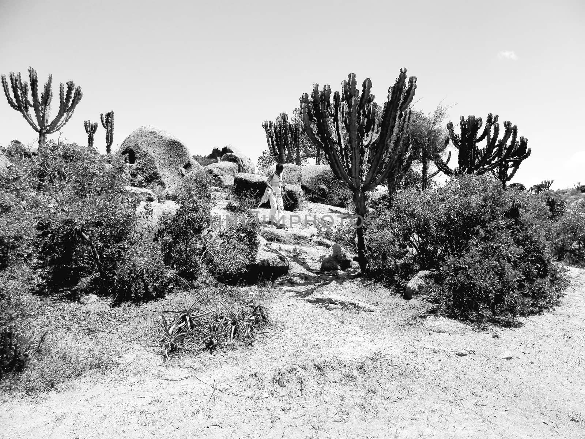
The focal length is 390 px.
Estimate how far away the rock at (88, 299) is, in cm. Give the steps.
Opposite edges: (79, 301), (98, 297)
True span ≈ 31.2 cm
Span in the image = sqrt((98 - 79)^2 + (301 - 297)^2) = 19 px
Depth = focal length * true span / span in the image = 390 * 31.2 / 19 = 640.4 cm
